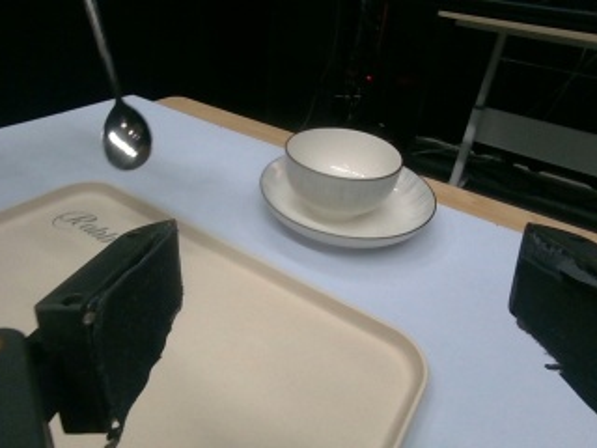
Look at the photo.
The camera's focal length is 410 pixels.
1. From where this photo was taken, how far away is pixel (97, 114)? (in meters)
0.606 m
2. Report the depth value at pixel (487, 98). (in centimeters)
157.7 cm
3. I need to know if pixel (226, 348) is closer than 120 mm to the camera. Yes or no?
no
